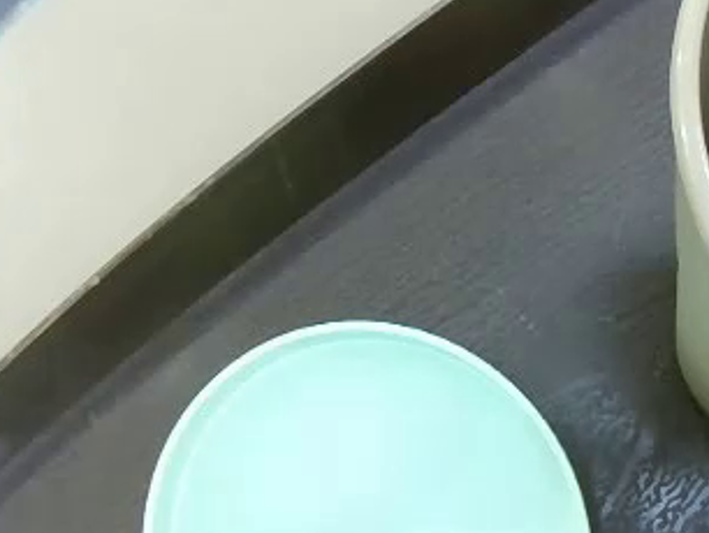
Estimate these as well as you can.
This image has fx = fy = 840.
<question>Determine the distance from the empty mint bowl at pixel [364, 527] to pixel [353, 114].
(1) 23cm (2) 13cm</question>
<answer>2</answer>
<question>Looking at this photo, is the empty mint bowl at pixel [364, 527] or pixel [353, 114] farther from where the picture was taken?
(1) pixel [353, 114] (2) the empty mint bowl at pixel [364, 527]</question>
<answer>1</answer>
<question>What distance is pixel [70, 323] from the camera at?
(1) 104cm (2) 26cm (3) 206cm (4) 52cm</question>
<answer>2</answer>
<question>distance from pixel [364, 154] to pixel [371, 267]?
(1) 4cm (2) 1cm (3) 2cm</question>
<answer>1</answer>
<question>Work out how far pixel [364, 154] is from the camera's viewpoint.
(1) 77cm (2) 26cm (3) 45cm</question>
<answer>2</answer>
